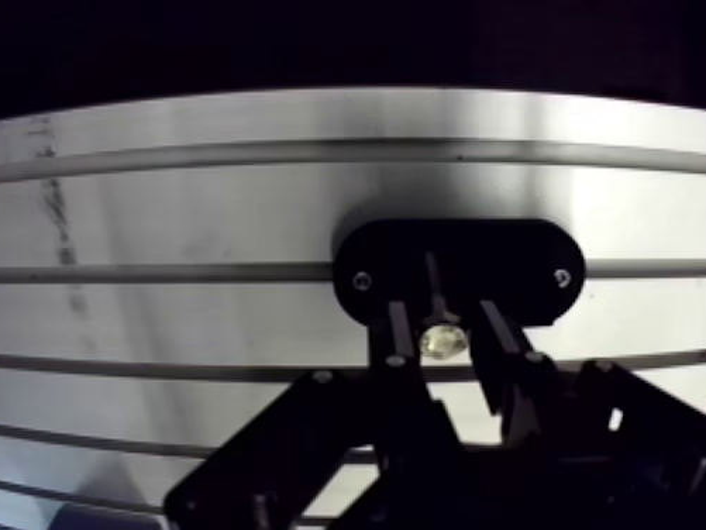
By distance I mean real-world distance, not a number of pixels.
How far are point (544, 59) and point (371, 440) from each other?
0.154 metres

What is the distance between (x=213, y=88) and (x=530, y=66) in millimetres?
123

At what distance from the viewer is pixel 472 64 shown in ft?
0.630

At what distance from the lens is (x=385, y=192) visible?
0.210 meters

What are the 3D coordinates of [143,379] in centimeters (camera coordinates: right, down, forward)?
(-10.2, 5.6, 24.4)

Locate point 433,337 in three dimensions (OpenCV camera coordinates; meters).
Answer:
(0.026, 0.024, 0.174)

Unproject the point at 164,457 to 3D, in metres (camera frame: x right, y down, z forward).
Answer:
(-0.100, 0.102, 0.262)

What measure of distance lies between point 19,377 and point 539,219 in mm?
270

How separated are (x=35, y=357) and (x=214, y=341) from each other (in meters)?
0.107

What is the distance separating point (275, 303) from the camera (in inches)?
8.97

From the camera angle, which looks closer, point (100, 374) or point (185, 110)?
point (185, 110)

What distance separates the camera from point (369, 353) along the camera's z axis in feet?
0.508

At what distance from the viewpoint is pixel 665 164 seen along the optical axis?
208 mm

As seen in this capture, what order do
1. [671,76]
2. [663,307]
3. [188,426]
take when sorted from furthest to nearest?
[188,426], [663,307], [671,76]

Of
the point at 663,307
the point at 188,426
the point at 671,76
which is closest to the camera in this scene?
the point at 671,76

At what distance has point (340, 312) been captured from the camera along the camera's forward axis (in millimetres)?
229

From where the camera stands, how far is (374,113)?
0.199 metres

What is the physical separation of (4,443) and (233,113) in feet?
0.798

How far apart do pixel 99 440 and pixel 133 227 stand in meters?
0.132

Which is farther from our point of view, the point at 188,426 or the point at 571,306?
the point at 188,426

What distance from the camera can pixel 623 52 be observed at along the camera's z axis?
0.188 meters

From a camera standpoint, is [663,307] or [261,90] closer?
[261,90]

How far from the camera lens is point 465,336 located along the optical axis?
17.5 centimetres
